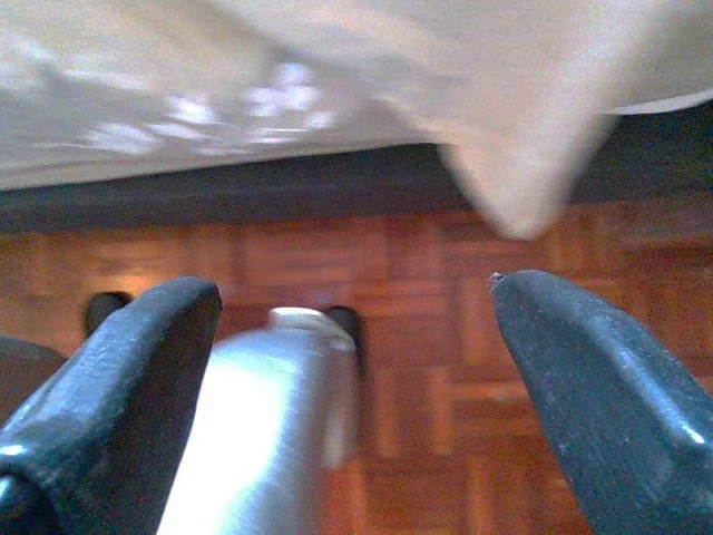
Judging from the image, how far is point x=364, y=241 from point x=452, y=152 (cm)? 40.1 centimetres.
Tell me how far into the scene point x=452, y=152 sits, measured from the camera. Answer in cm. 25.5 centimetres.
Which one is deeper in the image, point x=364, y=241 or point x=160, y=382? Point x=364, y=241.
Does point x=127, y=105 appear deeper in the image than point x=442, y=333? Nope.
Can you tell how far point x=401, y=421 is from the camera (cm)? 66.5 centimetres.
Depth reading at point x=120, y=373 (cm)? 6.2 centimetres.
